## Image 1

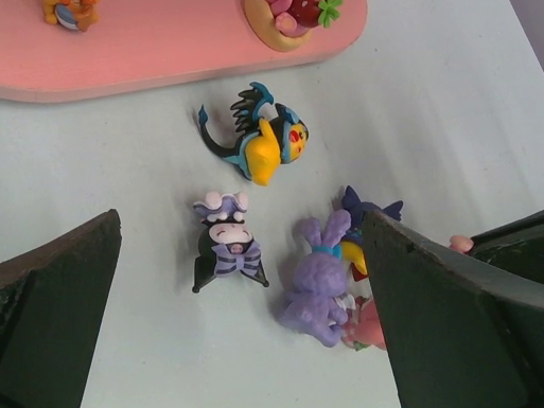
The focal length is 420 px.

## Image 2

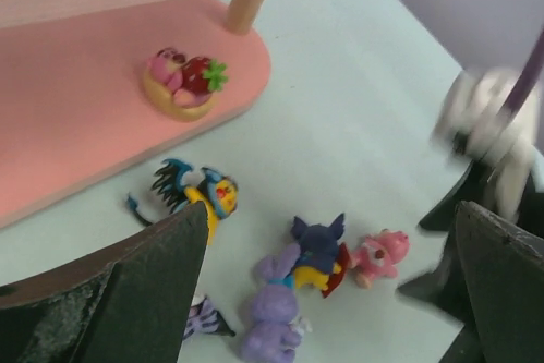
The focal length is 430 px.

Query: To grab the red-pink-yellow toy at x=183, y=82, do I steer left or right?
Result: left
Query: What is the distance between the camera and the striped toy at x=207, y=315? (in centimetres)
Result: 27.8
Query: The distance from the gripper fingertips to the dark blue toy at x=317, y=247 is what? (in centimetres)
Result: 21.0
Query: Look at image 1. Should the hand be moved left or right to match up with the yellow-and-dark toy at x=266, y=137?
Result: right
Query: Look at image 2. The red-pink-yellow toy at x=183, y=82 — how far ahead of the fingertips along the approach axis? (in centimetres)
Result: 18.4
